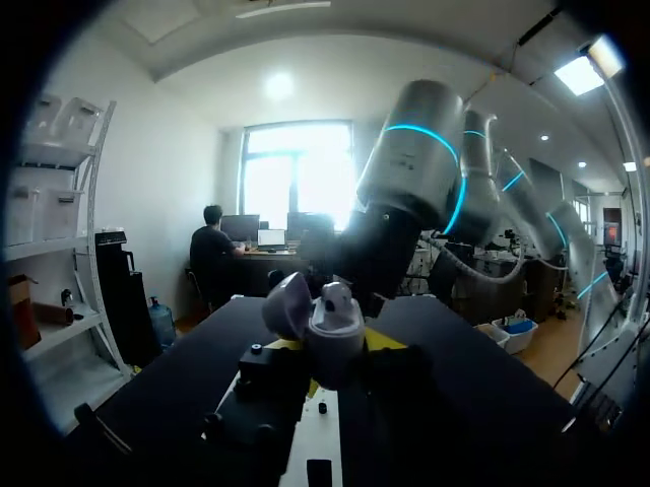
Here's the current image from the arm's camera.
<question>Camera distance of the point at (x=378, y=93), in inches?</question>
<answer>80.6 inches</answer>
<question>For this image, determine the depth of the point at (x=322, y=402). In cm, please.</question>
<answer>22.8 centimetres</answer>
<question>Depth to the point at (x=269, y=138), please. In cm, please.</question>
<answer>281.4 centimetres</answer>
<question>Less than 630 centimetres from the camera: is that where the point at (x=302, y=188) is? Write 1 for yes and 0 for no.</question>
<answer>1</answer>
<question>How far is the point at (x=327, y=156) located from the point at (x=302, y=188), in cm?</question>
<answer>57.3 centimetres</answer>
